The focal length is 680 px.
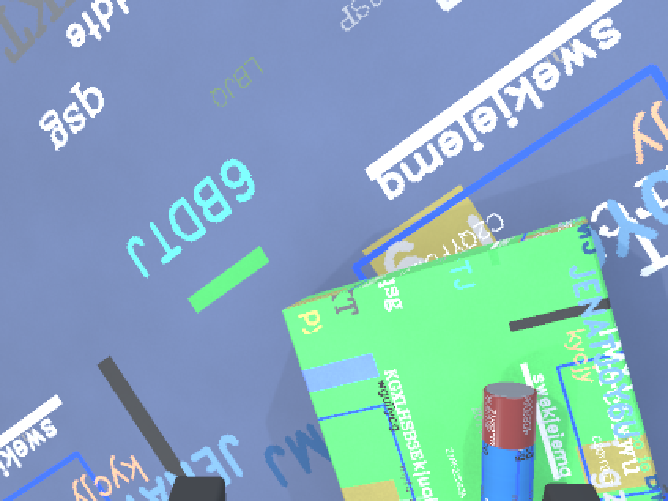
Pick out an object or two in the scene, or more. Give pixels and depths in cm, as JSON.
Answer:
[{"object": "battery", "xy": [508, 473], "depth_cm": 17.7}, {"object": "box", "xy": [429, 383], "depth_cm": 19.6}]

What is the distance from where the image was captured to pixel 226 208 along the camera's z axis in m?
0.24

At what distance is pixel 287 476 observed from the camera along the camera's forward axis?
24.3 centimetres

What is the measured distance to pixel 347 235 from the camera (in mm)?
225

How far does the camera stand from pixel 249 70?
0.23 meters

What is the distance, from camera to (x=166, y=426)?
25.7 cm

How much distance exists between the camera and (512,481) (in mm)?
177

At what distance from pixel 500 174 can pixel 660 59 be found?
0.171 ft

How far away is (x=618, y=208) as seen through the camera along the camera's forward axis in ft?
0.65

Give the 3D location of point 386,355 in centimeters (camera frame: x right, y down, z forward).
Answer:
(1.6, 3.1, 19.9)

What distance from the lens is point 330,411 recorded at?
8.13 inches

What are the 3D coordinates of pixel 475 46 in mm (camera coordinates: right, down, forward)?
(42, -60, 207)
